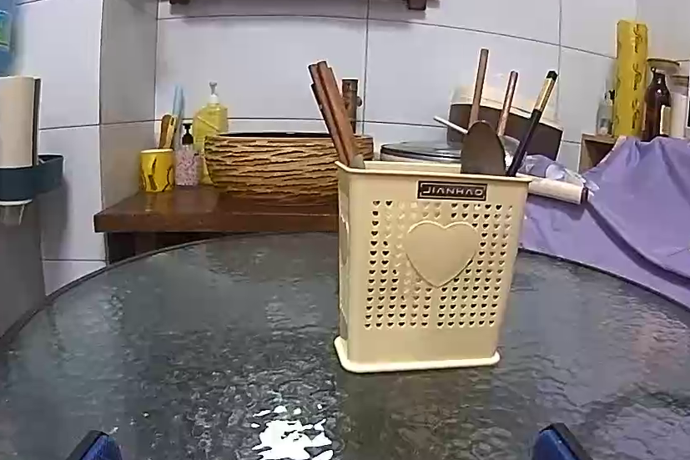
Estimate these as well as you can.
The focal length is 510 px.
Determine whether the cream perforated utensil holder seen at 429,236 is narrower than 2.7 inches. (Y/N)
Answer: N.
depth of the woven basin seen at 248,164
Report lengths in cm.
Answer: 101.0 centimeters.
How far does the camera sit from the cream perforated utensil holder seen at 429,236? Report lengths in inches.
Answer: 14.3 inches.
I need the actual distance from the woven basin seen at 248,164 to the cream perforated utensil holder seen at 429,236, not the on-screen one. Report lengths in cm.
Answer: 71.8 centimeters.
